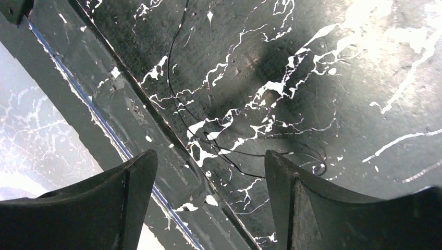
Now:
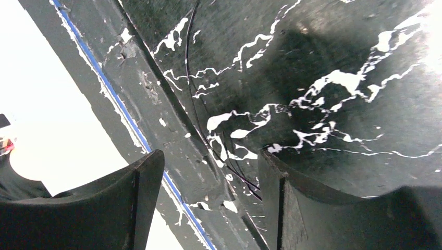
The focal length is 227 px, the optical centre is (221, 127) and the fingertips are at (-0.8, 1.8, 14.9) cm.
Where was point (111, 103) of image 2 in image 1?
[101, 129]
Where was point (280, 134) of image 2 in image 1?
[241, 130]
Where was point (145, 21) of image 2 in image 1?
[133, 60]
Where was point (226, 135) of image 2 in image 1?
[202, 138]
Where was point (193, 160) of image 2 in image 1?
[177, 167]
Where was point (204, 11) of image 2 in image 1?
[179, 51]
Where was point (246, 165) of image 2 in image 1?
[220, 160]
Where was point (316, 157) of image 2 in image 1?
[267, 142]
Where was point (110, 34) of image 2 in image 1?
[101, 72]
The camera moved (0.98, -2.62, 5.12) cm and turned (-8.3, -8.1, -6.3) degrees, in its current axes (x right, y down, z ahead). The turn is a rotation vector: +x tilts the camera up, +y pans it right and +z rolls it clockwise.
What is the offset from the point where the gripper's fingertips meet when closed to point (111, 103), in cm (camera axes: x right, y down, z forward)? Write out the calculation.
In image 1: (101, 129)
Lens distortion: small
Without the rotation = (101, 129) rotated by (8.3, 8.1, 6.3) degrees = (140, 86)
Disparity in x = 140 - 111 = 29 px
Pixels from centre = 140 - 221 = -81 px
Depth = (focal length * move right - pixels from centre * move ahead) / disparity = (227 * 0.98 - (-81) * 5.12) / 29 = (222.46 - (-414.72)) / 29 = 637.18 / 29 = 22.0 cm
Right of the camera = (x - centre x) * depth / focal length = (111 - 221) * 22.0 / 227 = -10.7 cm
Down from the camera = (y - centre y) * depth / focal length = (103 - 127) * 22.0 / 227 = -2.3 cm
Offset = (right, down, depth) - fingertips = (-10.7, -2.3, 22.0) - (-0.8, 1.8, 14.9) = (-9.9, -4.1, 7.1) cm
Between the fingers? no
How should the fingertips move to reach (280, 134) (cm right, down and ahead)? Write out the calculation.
In image 1: (241, 130)
Lens distortion: small
Without the rotation = (241, 130) rotated by (8.3, 8.1, 6.3) degrees = (276, 101)
Disparity in y = 101 - 134 = -33 px
Pixels from centre = 101 - 127 = -26 px
Depth = (focal length * move down - pixels from centre * move ahead) / disparity = (227 * (-2.62) - (-26) * 5.12) / (-33) = (-594.74 - (-133.12)) / (-33) = -461.62 / (-33) = 14.0 cm
Right of the camera = (x - centre x) * depth / focal length = (280 - 221) * 14.0 / 227 = 3.6 cm
Down from the camera = (y - centre y) * depth / focal length = (134 - 127) * 14.0 / 227 = 0.4 cm
Offset = (right, down, depth) - fingertips = (3.6, 0.4, 14.0) - (-0.8, 1.8, 14.9) = (4.4, -1.4, -0.9) cm
Between the fingers? maybe
